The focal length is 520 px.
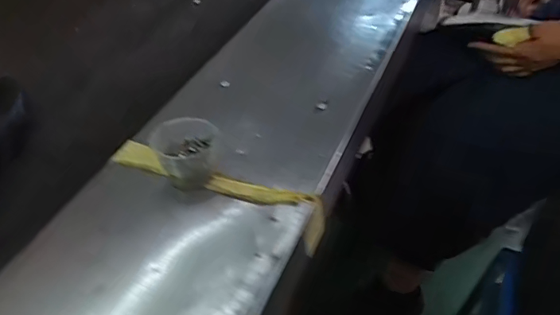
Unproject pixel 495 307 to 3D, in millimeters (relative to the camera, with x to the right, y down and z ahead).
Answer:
(355, 247, 846)

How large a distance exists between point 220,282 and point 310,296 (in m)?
0.815

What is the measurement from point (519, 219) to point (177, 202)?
75.5 centimetres

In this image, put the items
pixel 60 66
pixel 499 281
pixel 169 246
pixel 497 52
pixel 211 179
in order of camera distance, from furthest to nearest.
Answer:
pixel 497 52 > pixel 499 281 > pixel 60 66 > pixel 211 179 > pixel 169 246

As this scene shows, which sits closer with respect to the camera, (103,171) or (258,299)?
(258,299)

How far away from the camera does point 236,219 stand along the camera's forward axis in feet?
1.617

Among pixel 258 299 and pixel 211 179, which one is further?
pixel 211 179

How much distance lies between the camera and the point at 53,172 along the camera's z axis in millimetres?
621

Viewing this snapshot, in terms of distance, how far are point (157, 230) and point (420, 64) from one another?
64.9 centimetres

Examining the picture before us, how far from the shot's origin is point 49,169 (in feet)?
2.028

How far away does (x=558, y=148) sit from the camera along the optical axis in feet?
2.904

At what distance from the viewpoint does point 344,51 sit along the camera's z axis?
29.63 inches

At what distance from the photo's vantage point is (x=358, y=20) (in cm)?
82.5

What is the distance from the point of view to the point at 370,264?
1.165 meters

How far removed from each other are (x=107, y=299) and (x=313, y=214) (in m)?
0.197

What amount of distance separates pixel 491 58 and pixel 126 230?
2.379 ft

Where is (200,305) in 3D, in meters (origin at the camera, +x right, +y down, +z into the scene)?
(-0.064, 0.120, 0.429)

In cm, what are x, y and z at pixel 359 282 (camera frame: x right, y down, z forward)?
(18.2, 28.8, 119.8)

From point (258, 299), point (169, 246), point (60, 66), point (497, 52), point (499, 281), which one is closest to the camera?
point (258, 299)

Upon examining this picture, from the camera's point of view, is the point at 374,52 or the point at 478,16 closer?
the point at 374,52

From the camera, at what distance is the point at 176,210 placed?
1.674 ft

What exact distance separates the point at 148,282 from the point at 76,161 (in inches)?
10.32

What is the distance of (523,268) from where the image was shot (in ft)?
2.227
